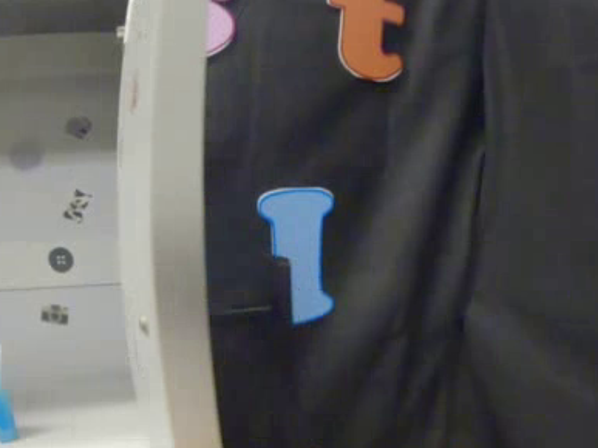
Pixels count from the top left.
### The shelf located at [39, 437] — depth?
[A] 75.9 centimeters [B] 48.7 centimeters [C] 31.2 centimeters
B

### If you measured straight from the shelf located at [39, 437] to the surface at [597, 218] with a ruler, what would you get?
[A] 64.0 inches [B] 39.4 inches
B

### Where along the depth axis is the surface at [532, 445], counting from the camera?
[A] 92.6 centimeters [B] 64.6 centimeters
A

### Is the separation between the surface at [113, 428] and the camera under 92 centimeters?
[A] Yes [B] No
A

